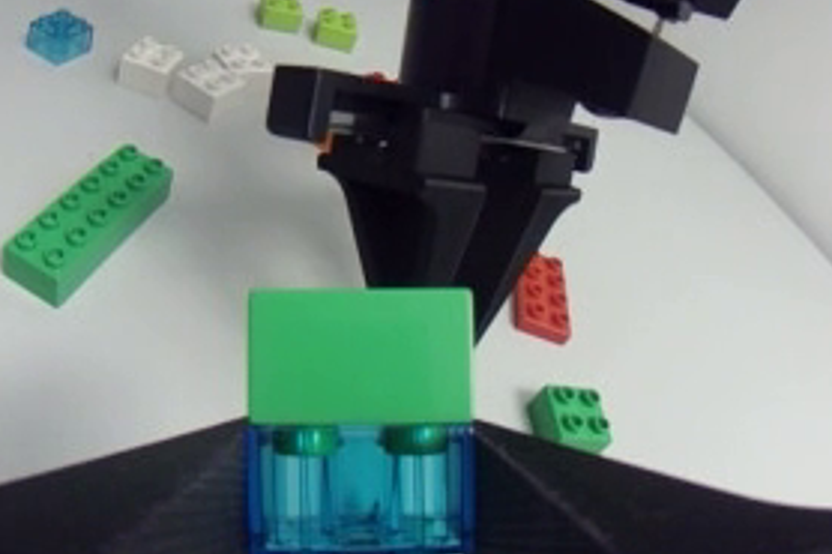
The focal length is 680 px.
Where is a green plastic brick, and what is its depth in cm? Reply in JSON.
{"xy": [360, 351], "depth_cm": 9.8}
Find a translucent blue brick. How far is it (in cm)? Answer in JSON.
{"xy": [354, 486], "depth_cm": 9.5}
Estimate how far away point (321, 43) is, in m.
0.525
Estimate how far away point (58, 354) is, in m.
0.253
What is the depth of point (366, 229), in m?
0.234
